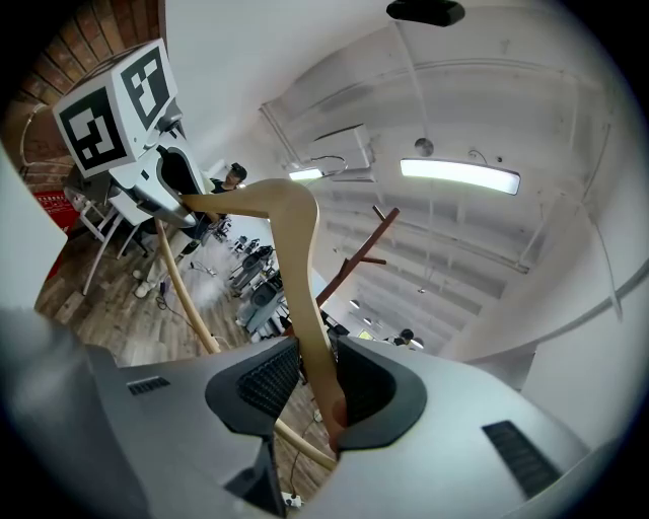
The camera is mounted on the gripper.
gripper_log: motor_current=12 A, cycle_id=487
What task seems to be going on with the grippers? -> Gripping or handling a curved piece
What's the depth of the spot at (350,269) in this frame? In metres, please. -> 0.52 m
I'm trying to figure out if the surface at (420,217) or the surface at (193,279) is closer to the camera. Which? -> the surface at (193,279)
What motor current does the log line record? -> 12 A
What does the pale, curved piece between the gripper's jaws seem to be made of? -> Light-coloured wood
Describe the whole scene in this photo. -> A wide fisheye view shows a gripper with dark, textured pads around a pale, curved wooden piece, with a second device bearing black-and-white square markers at the upper left. Behind them is a large indoor space with a wood-look floor, a white ceiling with bright lights, and a person in dark clothing. A brick wall and something red are visible on the left.
